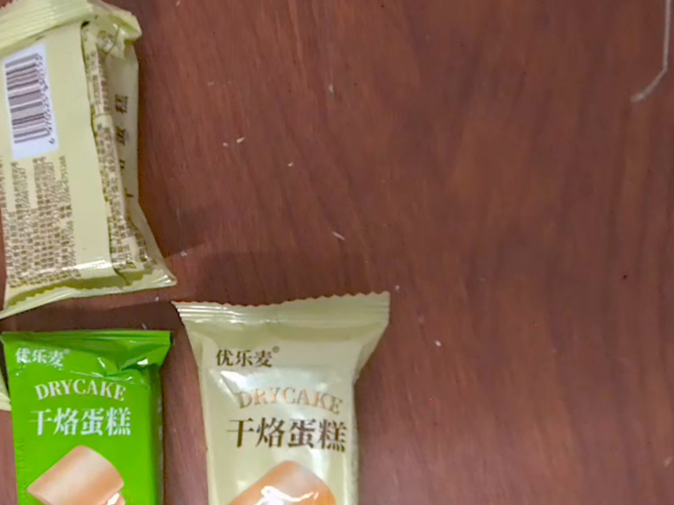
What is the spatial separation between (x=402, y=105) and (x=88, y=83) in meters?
0.08

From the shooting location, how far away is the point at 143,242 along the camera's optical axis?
144 mm

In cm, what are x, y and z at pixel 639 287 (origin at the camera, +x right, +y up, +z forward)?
(7.2, -0.9, 16.2)

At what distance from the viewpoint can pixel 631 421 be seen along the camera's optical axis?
0.530 feet

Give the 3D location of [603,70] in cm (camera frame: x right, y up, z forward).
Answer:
(6.2, 4.0, 16.3)

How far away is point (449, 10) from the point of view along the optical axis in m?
0.16

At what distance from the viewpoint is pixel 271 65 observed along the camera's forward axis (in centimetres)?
16.3

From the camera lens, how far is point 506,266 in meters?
0.16

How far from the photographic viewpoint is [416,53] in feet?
0.54

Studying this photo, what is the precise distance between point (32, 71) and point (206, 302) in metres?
0.07

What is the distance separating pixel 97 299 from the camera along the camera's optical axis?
16.2 centimetres

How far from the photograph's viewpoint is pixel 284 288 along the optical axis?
0.16 m

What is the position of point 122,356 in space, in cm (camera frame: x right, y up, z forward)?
(-5.9, -2.6, 14.8)

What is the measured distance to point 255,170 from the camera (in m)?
0.16

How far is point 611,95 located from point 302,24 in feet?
0.26

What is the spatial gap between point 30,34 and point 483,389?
15.0cm

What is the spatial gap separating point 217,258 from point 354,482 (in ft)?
0.22
